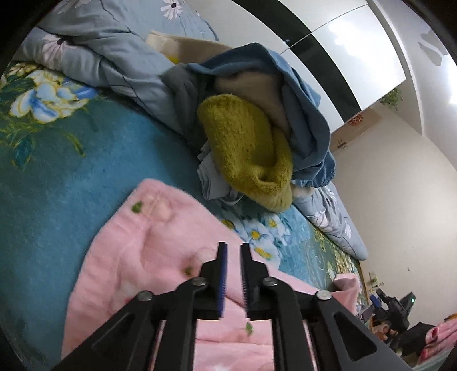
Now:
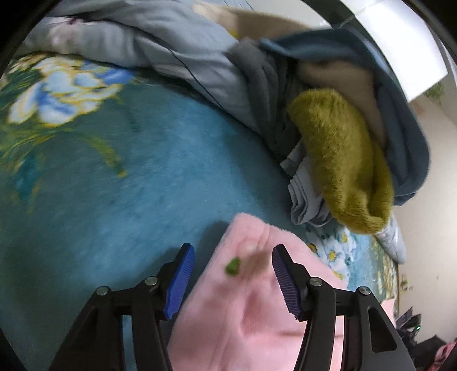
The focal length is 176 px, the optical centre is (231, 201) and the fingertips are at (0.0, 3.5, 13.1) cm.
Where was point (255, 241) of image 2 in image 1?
[154, 192]
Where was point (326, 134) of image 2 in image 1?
[217, 123]
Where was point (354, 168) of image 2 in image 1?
[247, 147]
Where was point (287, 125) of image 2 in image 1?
[200, 126]
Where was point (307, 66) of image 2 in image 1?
[220, 79]
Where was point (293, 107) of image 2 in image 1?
[199, 110]
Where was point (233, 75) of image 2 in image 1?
[164, 92]
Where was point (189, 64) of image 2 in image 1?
[134, 85]
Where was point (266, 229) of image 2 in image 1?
[163, 186]
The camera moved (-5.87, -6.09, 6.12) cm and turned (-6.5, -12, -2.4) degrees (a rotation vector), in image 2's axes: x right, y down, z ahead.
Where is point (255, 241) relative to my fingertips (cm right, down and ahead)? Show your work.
Match in image 1: (154, 192)
Lens distortion: small
With the camera's turn undone = (154, 192) rotated by (6.5, 12, 2.4) degrees = (195, 171)
Shift in y = 171 - 241 = -70 px
Pixels from centre = 171 - 201 = -30 px
Depth = (focal length * move down - pixels from centre * move ahead) / shift = (176 * (-6.09) - (-30) * 6.12) / (-70) = (-1071.84 - (-183.6)) / (-70) = -888.24 / (-70) = 12.7 cm
Right of the camera = (x - centre x) * depth / focal length = (255 - 231) * 12.7 / 176 = 1.7 cm
Down from the camera = (y - centre y) * depth / focal length = (241 - 201) * 12.7 / 176 = 2.9 cm
Offset = (right, down, depth) - fingertips = (1.7, 2.9, 12.7) - (0.0, 3.5, 13.1) = (1.7, -0.6, -0.4) cm
Between the fingers? yes
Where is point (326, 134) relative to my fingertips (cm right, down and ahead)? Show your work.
Match in image 1: (217, 123)
Lens distortion: too large to triangulate
Estimated depth ~ 14.0 cm
Right of the camera ~ 9.0 cm
Down from the camera ~ -6.3 cm
Offset = (right, down, depth) - fingertips = (9.0, -6.3, 14.0) - (0.0, 3.5, 13.1) = (9.0, -9.8, 0.9) cm
Between the fingers? no
